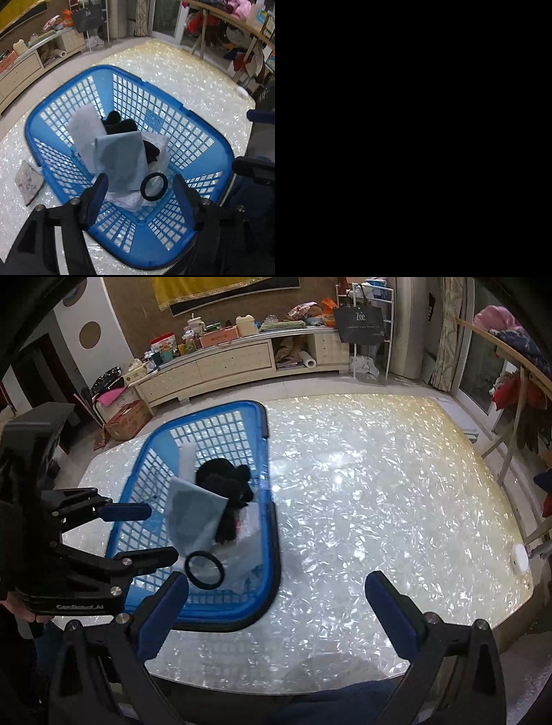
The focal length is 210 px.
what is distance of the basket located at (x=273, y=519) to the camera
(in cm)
The depth of the basket located at (x=273, y=519) is 15.8 centimetres.

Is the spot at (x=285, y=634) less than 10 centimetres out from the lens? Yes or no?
no

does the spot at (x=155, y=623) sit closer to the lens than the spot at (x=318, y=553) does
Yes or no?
yes

